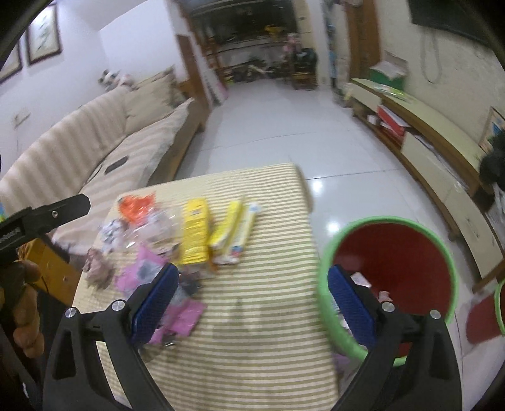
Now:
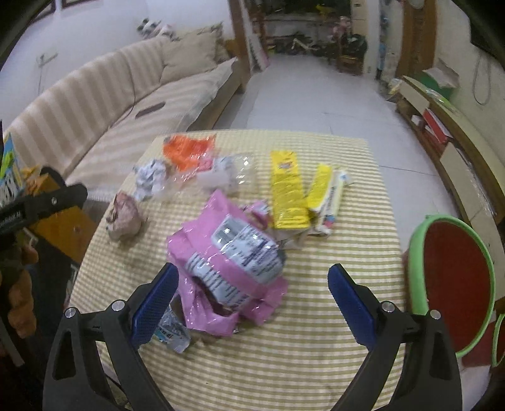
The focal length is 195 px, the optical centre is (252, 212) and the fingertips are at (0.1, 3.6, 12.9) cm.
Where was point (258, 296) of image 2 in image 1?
[176, 316]
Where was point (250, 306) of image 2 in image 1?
[173, 324]
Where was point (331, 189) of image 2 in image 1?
[240, 222]
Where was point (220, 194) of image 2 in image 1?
[142, 246]
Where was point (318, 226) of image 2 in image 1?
[225, 257]
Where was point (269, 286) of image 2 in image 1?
[182, 308]
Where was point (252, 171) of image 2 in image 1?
[176, 220]
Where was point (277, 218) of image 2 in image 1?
[183, 257]
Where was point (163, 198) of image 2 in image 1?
[122, 249]
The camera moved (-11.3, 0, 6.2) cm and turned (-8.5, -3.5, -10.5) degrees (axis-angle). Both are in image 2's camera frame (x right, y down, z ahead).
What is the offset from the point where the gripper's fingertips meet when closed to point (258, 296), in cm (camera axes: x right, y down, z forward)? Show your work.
In image 1: (176, 316)
Lens distortion: too large to triangulate
Estimated depth: about 18.0 cm
Right of the camera: about 0.5 cm
Down from the camera: about 8.3 cm
From the fingertips = (right, down, depth) - fingertips = (0.5, 8.3, 18.0) - (0.1, 3.6, 12.9) = (0.4, 4.7, 5.1) cm
Is that point where the fingertips would close? no
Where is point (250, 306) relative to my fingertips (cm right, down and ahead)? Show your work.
In image 1: (173, 324)
Lens distortion: too large to triangulate
Estimated depth: about 18.0 cm
Right of the camera: about -0.3 cm
Down from the camera: about 9.4 cm
From the fingertips = (right, down, depth) - fingertips = (-0.3, 9.4, 18.0) - (0.1, 3.6, 12.9) = (-0.4, 5.8, 5.1) cm
Is that point where the fingertips would close? no
